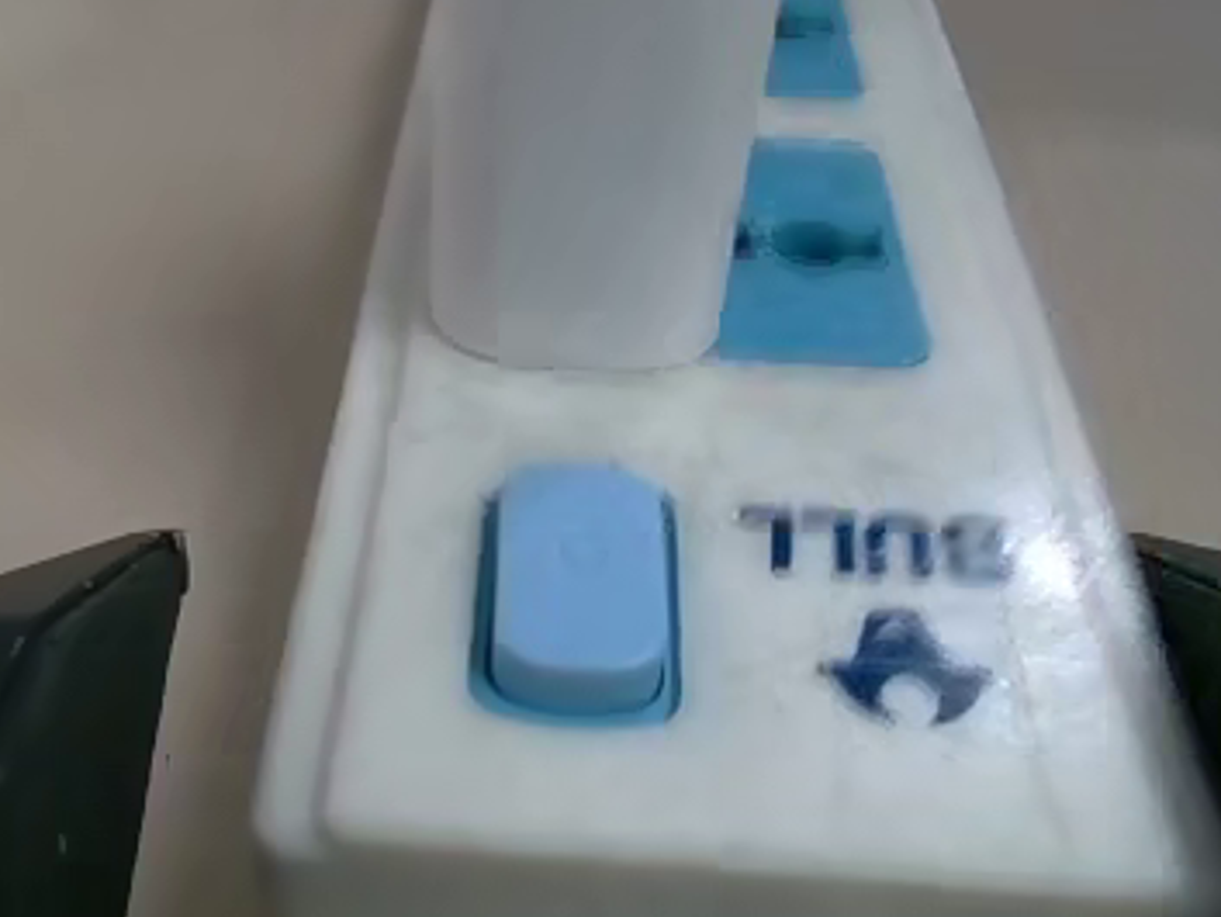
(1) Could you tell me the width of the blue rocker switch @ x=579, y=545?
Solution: 1.2 centimetres.
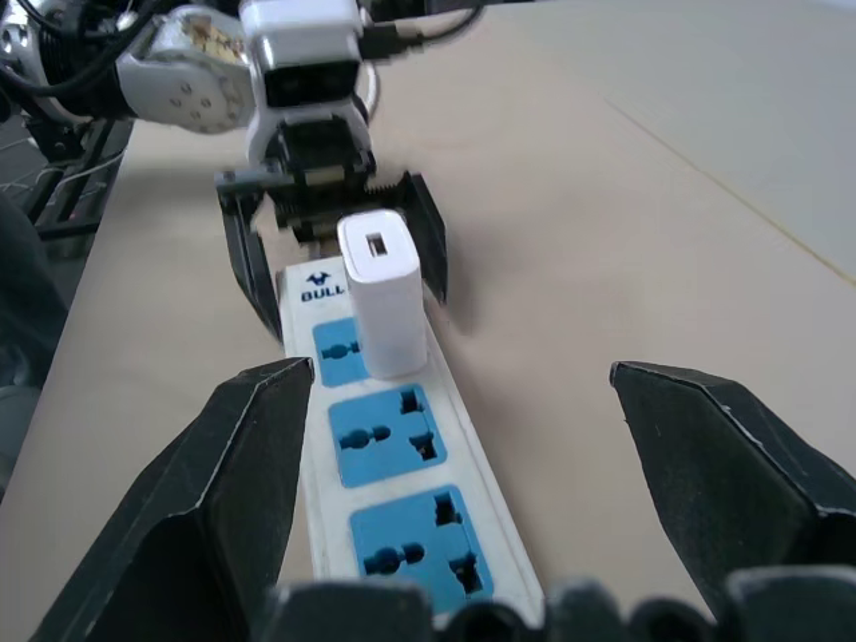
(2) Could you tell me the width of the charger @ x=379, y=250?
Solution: 2.3 centimetres.
